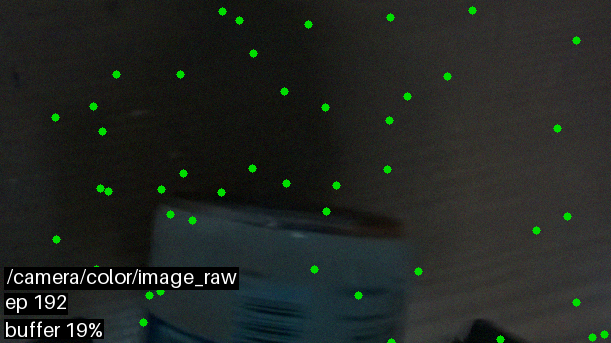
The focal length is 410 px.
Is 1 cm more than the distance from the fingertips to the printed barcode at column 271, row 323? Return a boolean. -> false
